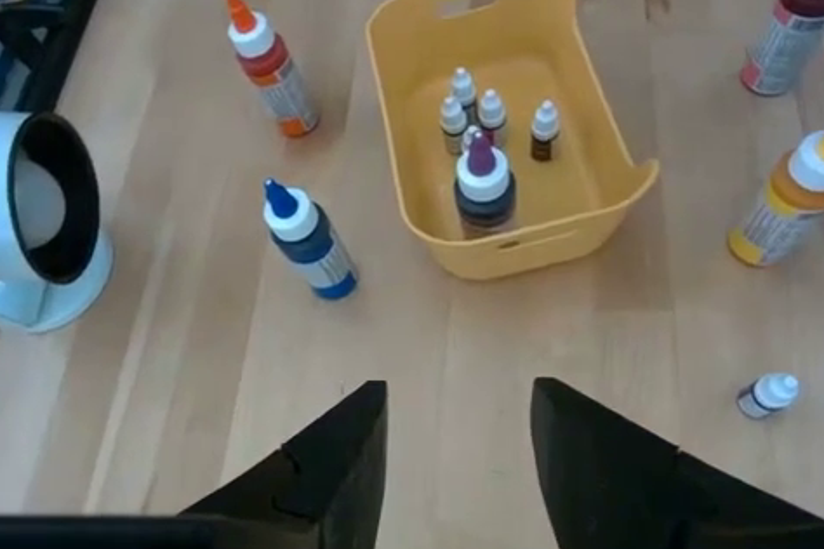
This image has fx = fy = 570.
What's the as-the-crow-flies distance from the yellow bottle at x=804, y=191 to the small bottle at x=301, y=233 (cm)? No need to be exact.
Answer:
26 cm
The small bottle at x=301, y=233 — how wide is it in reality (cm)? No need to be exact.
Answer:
3 cm
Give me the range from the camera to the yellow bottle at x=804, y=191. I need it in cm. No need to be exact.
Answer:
28 cm
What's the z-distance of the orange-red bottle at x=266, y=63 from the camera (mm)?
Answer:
387 mm
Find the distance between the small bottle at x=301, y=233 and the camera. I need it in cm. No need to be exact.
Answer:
32 cm
